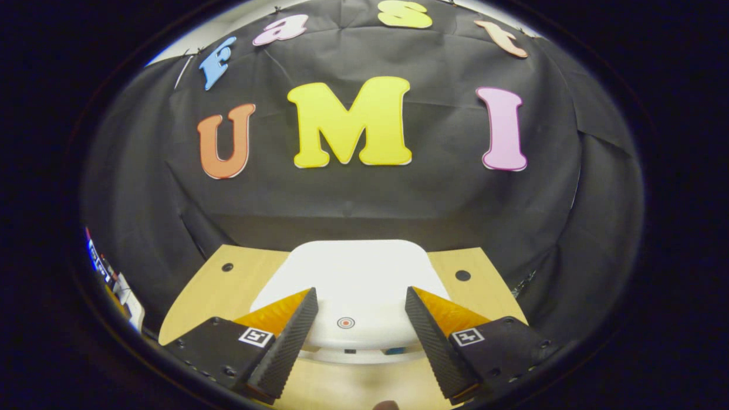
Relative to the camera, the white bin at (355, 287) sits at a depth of 7 in.
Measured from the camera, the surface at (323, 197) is 22 in away.
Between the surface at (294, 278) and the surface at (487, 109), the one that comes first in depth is the surface at (294, 278).
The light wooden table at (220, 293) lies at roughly 16 in from the camera.
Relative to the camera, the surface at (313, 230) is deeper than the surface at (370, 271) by 16 in.
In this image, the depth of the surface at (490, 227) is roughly 22 in.
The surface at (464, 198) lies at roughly 20 in from the camera.
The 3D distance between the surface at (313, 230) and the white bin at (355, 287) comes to 18 in.
